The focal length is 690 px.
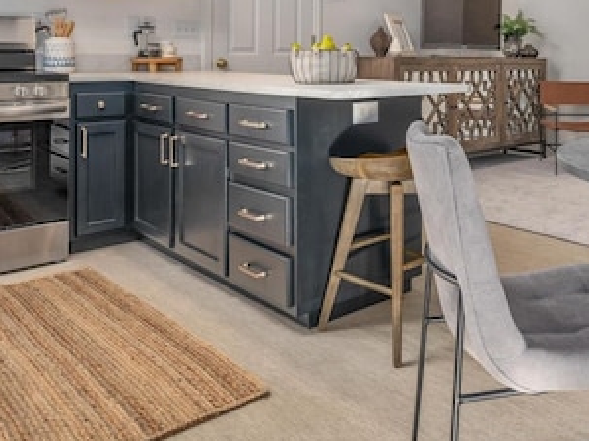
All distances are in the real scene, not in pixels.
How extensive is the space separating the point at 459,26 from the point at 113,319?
4.79 m

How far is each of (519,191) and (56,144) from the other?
3.23m

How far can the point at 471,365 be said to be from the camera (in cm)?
232

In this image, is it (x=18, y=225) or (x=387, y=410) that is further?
(x=18, y=225)

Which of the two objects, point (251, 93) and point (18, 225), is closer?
point (251, 93)

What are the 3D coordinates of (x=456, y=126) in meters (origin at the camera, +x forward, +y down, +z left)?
(6.06, -0.84, -1.46)

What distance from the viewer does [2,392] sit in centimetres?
238

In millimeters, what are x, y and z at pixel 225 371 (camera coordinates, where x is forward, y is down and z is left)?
(2420, 489, 212)

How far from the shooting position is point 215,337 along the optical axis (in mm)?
2725

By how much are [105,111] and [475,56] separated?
4255 mm

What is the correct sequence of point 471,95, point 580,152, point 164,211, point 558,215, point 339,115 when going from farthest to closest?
point 471,95
point 558,215
point 164,211
point 339,115
point 580,152

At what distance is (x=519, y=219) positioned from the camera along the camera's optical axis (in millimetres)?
4252

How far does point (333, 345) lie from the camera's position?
102 inches

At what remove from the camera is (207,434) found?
207cm

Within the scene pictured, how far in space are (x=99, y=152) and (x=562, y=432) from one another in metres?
2.83

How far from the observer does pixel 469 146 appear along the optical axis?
613 cm

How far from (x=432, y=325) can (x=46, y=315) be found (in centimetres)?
154

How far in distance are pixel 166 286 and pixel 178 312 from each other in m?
0.36

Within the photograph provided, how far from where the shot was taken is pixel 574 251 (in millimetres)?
3496

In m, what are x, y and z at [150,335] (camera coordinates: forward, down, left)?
(2.75, 0.42, 0.51)

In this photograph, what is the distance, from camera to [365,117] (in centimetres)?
269

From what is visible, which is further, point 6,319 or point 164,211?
point 164,211

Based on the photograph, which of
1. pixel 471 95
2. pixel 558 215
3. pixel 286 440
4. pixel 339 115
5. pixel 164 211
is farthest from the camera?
pixel 471 95
